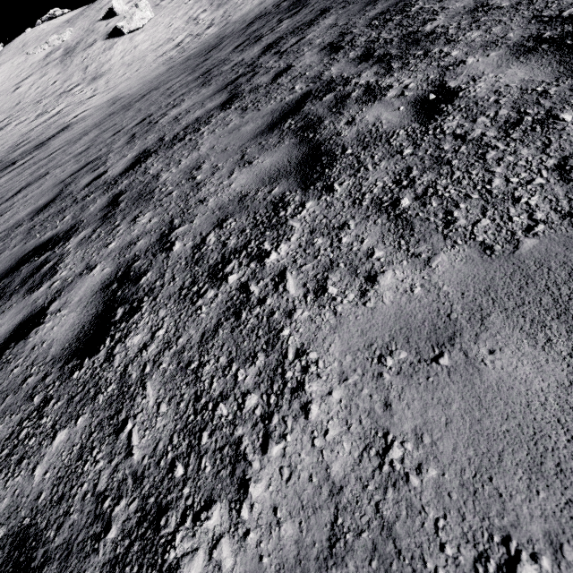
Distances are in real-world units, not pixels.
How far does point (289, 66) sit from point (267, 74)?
1.80 feet

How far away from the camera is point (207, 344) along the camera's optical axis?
1.60m

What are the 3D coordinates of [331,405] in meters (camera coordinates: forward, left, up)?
(1.14, -0.18, -0.47)

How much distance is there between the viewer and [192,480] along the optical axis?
1.15m

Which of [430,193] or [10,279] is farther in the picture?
[10,279]

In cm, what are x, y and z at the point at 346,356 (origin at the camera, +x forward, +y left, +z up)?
(125, -26, -31)

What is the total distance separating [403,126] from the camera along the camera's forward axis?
240 centimetres

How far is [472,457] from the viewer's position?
34.9 inches

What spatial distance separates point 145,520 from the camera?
3.65ft

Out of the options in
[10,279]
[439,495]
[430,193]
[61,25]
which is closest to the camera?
[439,495]

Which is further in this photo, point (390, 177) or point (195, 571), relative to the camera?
point (390, 177)

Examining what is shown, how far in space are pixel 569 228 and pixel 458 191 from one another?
1.84ft

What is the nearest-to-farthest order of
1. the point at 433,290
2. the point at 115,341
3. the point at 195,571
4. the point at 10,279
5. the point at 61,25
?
the point at 195,571 < the point at 433,290 < the point at 115,341 < the point at 10,279 < the point at 61,25

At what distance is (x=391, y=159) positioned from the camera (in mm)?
2139

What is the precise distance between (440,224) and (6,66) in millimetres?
50975

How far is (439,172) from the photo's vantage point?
6.05 feet

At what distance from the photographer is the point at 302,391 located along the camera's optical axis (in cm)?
122

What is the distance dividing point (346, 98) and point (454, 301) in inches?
120

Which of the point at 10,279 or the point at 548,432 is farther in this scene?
the point at 10,279

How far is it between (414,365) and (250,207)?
185cm

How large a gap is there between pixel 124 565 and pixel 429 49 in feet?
16.3

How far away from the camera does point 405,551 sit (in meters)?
0.81

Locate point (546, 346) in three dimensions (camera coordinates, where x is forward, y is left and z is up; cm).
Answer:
(101, -91, -21)
